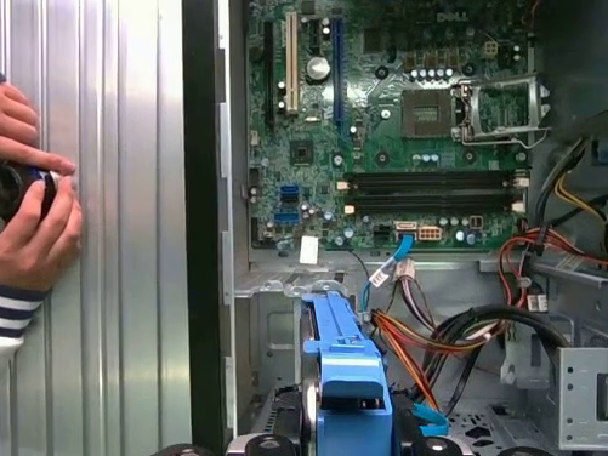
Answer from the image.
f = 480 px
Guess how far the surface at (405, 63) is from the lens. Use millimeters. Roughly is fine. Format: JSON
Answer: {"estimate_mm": 420}
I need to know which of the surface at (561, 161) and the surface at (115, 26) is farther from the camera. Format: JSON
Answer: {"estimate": "surface at (115, 26)"}
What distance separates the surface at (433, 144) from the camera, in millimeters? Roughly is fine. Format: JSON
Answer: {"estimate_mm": 423}
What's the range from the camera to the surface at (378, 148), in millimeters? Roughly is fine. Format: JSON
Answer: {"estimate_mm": 428}
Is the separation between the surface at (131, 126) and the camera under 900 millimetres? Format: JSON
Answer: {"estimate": true}
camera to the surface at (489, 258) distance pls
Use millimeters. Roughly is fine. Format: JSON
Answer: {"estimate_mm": 426}
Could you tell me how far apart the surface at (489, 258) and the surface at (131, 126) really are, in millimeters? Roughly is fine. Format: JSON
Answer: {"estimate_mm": 360}
